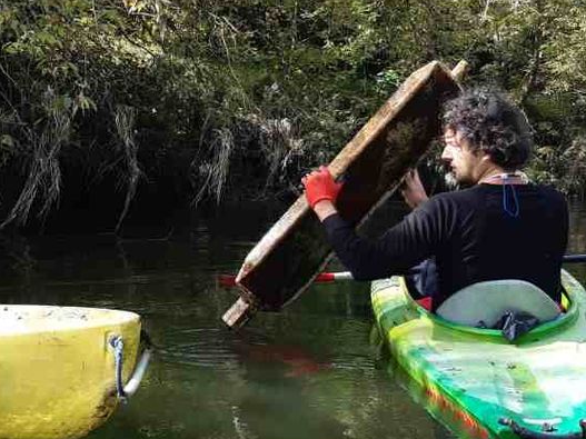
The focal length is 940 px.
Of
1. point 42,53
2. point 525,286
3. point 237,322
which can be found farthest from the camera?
point 42,53

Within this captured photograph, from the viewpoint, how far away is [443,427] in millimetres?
4146

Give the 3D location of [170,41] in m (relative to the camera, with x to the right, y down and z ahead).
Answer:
(-1.11, -1.61, 8.40)

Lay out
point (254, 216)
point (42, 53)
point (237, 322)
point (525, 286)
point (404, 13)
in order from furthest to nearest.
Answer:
point (254, 216), point (404, 13), point (42, 53), point (237, 322), point (525, 286)

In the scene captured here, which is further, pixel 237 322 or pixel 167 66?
pixel 167 66

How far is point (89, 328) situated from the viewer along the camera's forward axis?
3.38 m

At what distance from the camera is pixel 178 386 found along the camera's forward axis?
4729 millimetres

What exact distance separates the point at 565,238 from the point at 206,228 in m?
7.11

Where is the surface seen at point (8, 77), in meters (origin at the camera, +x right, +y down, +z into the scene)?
(-2.56, -1.28, 8.26)

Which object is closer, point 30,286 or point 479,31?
point 30,286

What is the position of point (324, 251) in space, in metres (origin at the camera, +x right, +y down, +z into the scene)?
(0.16, 0.17, 5.03)

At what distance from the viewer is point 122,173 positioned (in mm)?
10210

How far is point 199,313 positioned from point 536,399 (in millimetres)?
3183

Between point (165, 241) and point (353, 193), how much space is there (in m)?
5.46

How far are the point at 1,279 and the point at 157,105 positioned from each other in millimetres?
3180

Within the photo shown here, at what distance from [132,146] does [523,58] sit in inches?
367

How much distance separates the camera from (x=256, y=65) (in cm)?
1015

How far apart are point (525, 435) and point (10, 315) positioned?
6.43 feet

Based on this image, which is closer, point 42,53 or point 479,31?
point 42,53

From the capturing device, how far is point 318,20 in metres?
11.8

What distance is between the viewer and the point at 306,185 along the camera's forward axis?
4.14m

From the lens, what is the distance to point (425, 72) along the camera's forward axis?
462 cm

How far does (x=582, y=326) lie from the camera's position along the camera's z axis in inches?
165
